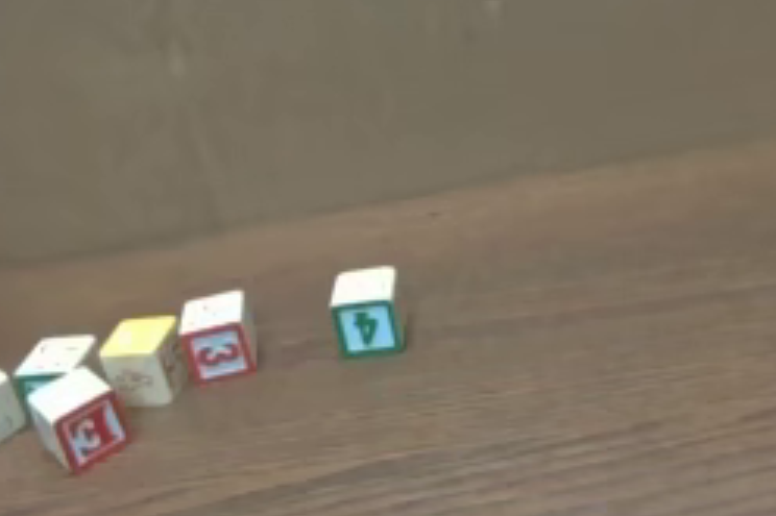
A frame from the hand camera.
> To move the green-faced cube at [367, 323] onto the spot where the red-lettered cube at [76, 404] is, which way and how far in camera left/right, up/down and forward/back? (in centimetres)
12.5 centimetres to the left, 3.1 centimetres down, 3.9 centimetres back
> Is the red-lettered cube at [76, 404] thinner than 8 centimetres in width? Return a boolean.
true
